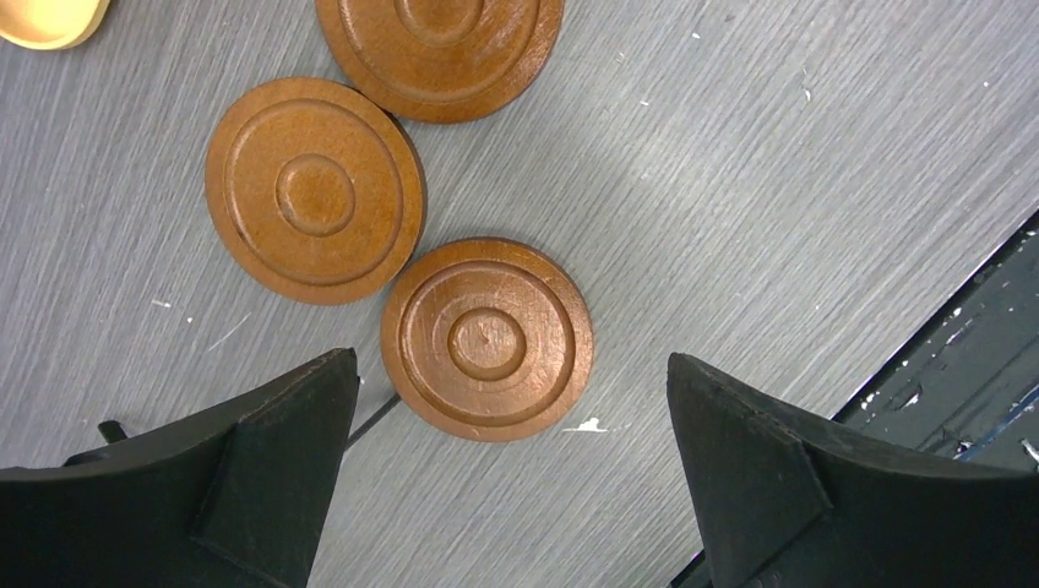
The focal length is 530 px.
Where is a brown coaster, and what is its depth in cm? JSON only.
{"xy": [315, 189], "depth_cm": 26.1}
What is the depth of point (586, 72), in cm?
23.9
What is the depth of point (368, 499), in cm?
31.7
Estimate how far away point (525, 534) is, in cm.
31.5
